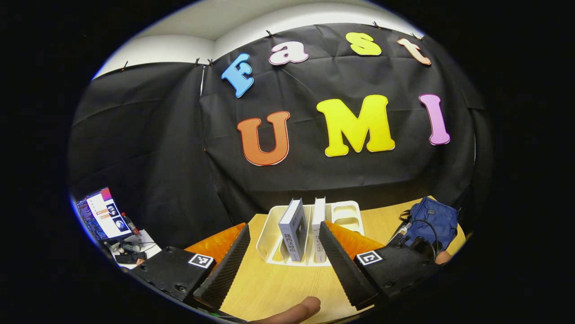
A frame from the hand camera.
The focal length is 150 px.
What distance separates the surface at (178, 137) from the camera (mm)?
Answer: 599 millimeters.
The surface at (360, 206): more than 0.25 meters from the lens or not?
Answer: Yes.
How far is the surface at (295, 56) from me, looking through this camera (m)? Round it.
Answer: 0.51 meters.
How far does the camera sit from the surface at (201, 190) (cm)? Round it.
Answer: 71 centimeters.
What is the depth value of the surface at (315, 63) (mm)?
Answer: 506 millimeters.
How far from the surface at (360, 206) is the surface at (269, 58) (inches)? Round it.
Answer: 38 inches.
